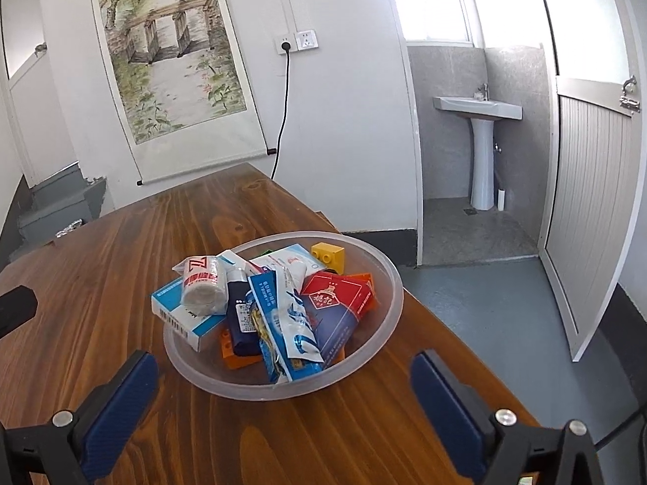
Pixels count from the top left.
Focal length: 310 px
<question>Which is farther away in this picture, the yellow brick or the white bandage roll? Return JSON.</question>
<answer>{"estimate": "yellow brick"}</answer>
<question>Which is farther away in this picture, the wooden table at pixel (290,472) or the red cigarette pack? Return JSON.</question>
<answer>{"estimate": "red cigarette pack"}</answer>
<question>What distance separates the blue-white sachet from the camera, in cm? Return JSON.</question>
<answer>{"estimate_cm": 21.2}</answer>
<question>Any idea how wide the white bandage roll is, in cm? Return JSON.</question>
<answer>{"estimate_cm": 3.6}</answer>
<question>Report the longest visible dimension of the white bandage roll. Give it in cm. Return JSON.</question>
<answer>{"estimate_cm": 5.3}</answer>
